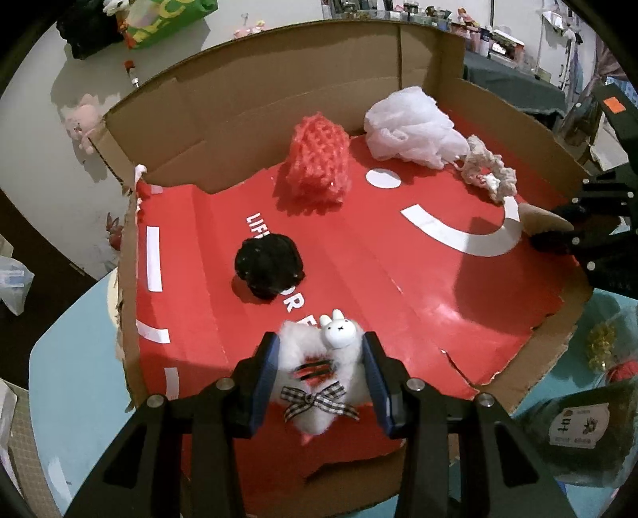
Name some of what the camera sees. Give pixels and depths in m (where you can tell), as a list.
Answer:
- dark green bag [582, 434]
- black pompom [269, 265]: 0.135 m
- white fluffy hair clip [319, 379]: 0.111 m
- red crochet pouch [319, 159]: 0.156 m
- white mesh bath puff [413, 129]
- red-lined cardboard box [399, 255]: 0.160 m

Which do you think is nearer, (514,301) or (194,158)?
(514,301)

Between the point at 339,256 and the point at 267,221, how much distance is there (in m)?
0.068

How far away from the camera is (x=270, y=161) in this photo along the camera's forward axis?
22.0cm

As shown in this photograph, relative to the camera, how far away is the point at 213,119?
158 millimetres

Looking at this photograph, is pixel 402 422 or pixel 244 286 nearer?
pixel 402 422

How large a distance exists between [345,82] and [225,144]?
126 millimetres

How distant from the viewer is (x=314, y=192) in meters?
0.172

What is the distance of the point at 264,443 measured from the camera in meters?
0.104

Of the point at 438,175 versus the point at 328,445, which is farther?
the point at 438,175

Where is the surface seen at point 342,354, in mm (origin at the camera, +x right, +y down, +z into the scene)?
(11, 36, 110)

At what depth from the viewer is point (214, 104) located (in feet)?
0.485

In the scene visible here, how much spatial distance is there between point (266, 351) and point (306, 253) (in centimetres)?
8.7

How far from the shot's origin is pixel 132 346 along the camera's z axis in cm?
8.7

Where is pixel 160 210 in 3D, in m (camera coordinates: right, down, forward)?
(-0.130, -0.055, 0.164)

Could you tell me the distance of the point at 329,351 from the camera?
4.41 inches

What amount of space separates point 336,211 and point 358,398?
135mm

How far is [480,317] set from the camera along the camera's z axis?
0.130m
